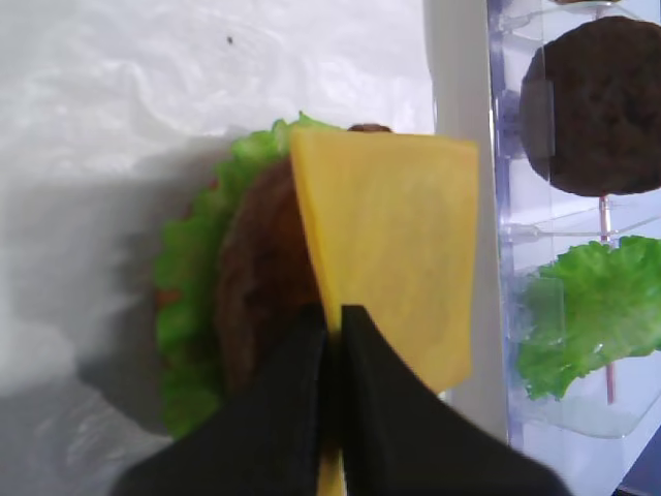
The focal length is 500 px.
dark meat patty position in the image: (258, 290)
